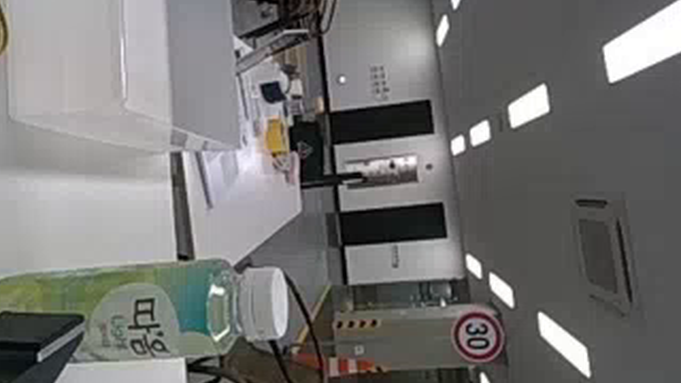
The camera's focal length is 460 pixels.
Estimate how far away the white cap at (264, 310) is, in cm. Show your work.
Physical size ≈ 4.0 cm
Edges: (264, 267), (264, 341)
Size in pixels = 341 - 267 = 74 px
Depth = focal length · physical size / size in pixels = 460 · 4.0 / 74 = 24.9 cm
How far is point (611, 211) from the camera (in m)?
3.276
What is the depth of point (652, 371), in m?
2.964
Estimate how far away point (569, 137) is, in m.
3.813
